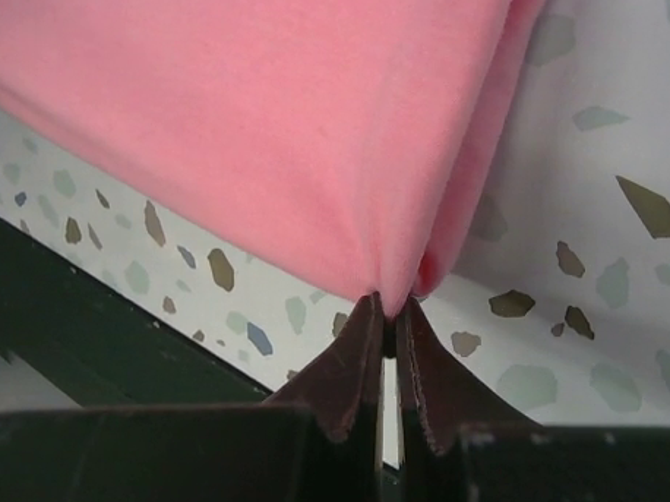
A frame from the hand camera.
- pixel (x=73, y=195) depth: 0.287 meters.
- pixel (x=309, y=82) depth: 0.154 meters.
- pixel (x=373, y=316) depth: 0.123 meters.
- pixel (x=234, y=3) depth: 0.163 meters.
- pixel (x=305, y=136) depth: 0.158 meters.
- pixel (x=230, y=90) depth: 0.171 meters.
